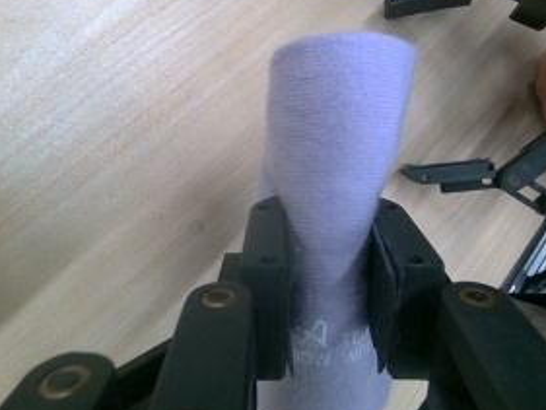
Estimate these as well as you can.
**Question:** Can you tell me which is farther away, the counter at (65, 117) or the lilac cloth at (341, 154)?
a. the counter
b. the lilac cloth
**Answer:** a. the counter

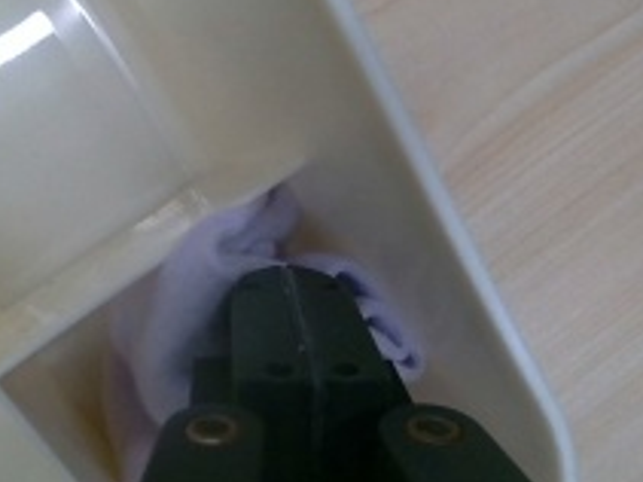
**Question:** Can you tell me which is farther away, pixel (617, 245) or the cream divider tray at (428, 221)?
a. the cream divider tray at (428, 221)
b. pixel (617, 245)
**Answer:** b. pixel (617, 245)

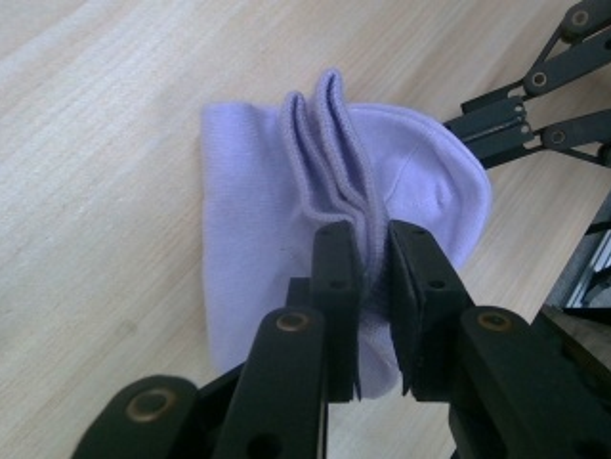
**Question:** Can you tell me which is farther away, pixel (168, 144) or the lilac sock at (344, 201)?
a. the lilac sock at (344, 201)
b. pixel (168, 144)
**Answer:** b. pixel (168, 144)

